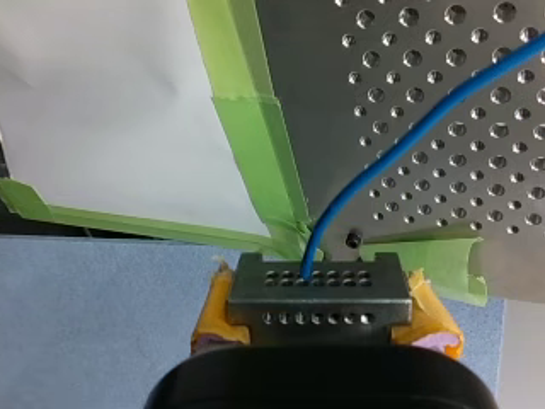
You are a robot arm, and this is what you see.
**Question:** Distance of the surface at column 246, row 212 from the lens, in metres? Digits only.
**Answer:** 0.386

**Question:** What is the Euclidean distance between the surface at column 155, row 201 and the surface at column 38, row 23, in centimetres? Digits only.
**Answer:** 15.2

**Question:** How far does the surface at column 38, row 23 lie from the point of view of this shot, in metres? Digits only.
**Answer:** 0.337

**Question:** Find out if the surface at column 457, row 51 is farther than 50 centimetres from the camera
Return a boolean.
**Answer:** False

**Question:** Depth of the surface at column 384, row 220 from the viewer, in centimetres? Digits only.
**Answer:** 33.1

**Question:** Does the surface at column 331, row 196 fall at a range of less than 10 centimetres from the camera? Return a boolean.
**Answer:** False

